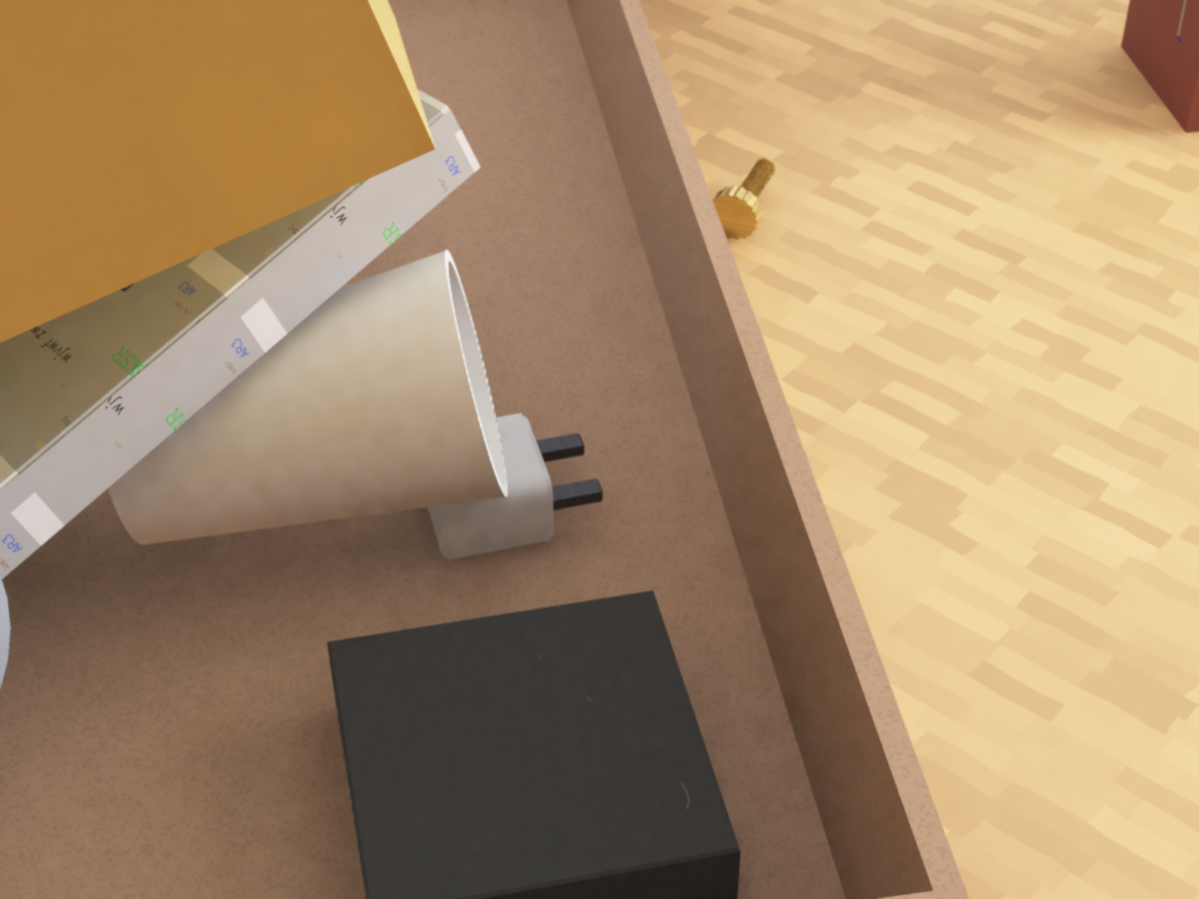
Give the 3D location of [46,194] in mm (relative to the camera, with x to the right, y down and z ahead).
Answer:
(-112, -52, 403)

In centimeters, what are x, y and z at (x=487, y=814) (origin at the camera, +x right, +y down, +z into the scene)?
(-2.8, 9.0, 49.1)

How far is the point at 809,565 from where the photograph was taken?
503 millimetres

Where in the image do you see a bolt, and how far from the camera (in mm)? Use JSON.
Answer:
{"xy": [743, 202], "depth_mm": 716}

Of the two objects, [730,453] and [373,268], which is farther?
[373,268]

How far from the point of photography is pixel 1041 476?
0.629m

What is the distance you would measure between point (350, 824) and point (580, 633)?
7.9 cm

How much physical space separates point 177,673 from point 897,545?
0.218m

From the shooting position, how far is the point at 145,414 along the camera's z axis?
1.714ft

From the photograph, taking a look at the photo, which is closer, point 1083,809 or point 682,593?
point 1083,809

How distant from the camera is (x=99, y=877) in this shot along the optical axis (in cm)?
51.1

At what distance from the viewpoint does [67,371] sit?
52.5 cm

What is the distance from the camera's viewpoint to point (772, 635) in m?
0.561

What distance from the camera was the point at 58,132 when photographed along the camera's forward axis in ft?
1.310

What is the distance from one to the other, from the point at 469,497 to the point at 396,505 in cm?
2.1

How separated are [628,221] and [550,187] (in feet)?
0.122

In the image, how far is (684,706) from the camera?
0.517 meters

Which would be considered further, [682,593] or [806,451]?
[806,451]
